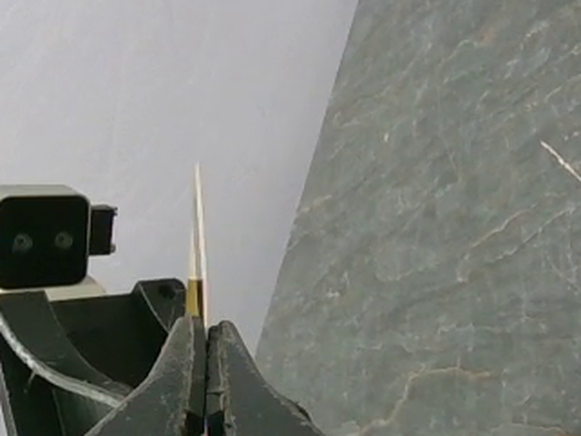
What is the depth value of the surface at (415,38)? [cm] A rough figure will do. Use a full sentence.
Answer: The range from the camera to the surface at (415,38) is 67 cm.
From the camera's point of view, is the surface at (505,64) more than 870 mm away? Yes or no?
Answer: no
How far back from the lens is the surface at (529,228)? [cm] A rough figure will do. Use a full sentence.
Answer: Along the camera's viewing axis, the surface at (529,228) is 45 cm out.
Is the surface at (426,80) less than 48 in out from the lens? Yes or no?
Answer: yes
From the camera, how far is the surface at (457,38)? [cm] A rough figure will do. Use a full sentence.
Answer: Seen from the camera, the surface at (457,38) lies at a depth of 60 cm.
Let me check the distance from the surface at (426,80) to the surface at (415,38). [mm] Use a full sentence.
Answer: The 3D distance between the surface at (426,80) and the surface at (415,38) comes to 64 mm.
